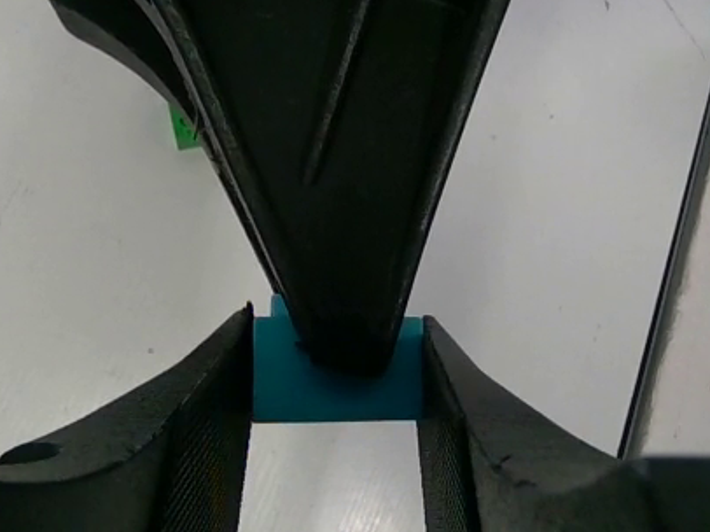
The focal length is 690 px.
Looking through the camera, the spot at pixel [55, 282] is about 14.8 inches away.
The 3D distance between the spot at pixel [212, 475] and the spot at pixel [553, 70] comes to 16.4 inches.
Of the spot at pixel [553, 70] and the spot at pixel [105, 366], the more remote from the camera is the spot at pixel [553, 70].
Along the camera's viewing axis, the spot at pixel [277, 489] is 14.9 inches out.
The spot at pixel [135, 482] has a depth from the camera of 2.7 inches.
Measured from the camera, the farther of the spot at pixel [28, 133] and the spot at pixel [212, 475] is the spot at pixel [28, 133].
Between the spot at pixel [28, 133] and the spot at pixel [277, 489], the distance is 9.6 inches.
